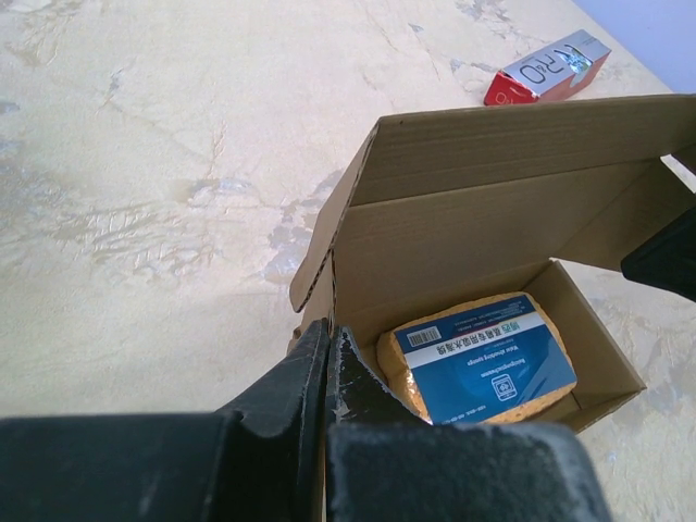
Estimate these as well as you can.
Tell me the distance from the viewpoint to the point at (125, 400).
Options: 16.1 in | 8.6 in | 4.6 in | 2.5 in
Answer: 8.6 in
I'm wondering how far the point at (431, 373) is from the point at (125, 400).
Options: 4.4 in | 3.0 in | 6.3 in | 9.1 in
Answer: 6.3 in
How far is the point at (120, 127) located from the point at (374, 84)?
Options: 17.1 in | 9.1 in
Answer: 9.1 in
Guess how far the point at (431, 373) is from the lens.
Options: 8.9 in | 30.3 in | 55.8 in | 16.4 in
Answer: 8.9 in
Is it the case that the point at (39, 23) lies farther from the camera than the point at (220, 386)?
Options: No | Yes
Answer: Yes
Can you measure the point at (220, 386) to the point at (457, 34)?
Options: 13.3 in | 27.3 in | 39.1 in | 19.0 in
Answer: 19.0 in
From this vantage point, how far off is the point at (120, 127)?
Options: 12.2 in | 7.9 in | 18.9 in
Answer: 12.2 in
